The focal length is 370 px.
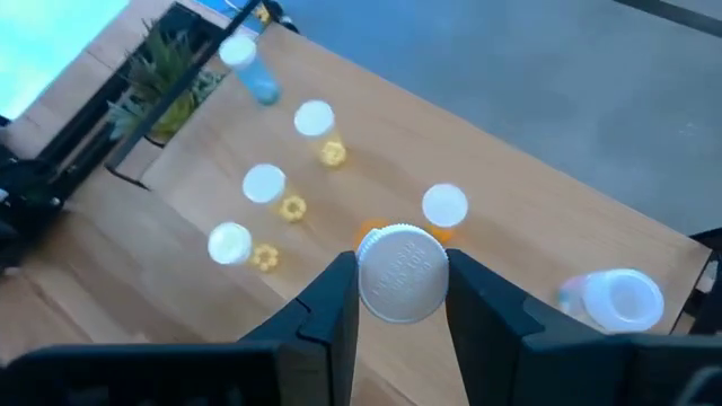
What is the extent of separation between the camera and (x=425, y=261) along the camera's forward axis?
10.0 cm

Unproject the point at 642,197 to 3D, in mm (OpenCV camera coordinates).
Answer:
(889, -17, 1175)

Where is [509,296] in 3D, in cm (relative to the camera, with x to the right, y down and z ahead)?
(2.9, 1.9, 7.5)

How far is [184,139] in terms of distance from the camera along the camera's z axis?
0.329m

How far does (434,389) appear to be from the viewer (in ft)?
0.790

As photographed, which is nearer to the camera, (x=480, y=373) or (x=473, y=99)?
(x=480, y=373)

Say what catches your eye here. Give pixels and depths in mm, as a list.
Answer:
- white-capped orange bottle (403, 274): 100 mm

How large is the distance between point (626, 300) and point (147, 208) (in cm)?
52.4

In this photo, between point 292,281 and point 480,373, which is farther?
point 292,281

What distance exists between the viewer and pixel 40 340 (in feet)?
1.476

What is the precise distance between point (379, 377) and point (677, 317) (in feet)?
0.648

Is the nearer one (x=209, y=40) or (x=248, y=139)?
(x=248, y=139)

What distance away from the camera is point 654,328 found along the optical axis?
0.762ft

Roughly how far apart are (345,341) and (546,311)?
1.57 inches

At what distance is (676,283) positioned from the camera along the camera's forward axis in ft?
0.781

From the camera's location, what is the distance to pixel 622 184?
1197 mm

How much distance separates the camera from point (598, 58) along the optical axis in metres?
1.352

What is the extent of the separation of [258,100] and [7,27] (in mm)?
628
